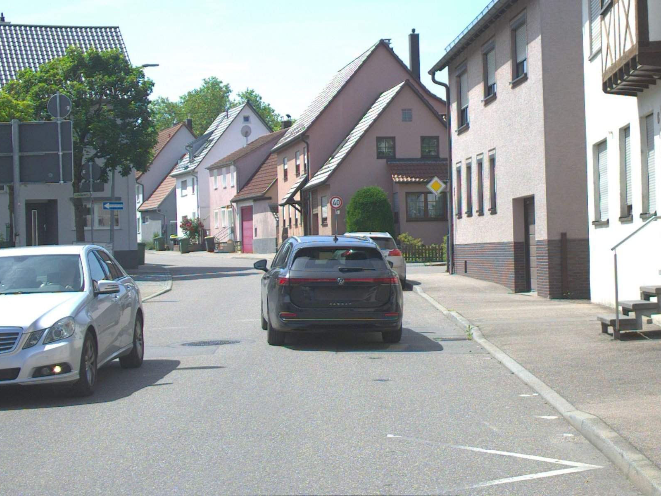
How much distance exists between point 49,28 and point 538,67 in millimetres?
31256

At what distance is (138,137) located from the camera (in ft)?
168

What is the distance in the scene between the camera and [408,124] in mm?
65821

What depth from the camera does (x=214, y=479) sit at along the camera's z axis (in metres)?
8.74

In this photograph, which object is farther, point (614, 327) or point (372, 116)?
point (372, 116)

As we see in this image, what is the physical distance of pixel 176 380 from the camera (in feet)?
48.9

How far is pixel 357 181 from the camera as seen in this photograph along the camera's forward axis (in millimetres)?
65164

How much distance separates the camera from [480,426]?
11.2m

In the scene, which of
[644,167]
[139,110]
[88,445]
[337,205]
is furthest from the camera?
[337,205]

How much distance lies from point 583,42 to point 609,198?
5.14m

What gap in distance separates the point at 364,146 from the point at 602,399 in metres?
53.3

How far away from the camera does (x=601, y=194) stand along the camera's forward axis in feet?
95.0

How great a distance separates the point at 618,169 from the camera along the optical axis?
974 inches

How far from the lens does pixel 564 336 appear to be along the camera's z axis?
19.0m

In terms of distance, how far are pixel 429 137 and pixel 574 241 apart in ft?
123

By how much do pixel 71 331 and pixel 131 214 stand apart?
1679 inches

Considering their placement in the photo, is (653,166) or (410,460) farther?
(653,166)

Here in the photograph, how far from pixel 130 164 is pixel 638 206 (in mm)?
31935

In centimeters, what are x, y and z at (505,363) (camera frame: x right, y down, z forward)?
(203, 133, 1639)

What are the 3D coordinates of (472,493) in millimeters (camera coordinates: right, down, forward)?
(819, 1409, 8179)

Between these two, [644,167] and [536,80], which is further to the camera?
[536,80]

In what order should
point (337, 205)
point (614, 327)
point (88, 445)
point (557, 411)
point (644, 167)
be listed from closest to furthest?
point (88, 445)
point (557, 411)
point (614, 327)
point (644, 167)
point (337, 205)

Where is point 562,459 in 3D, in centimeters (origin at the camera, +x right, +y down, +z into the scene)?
(156, 140, 947)
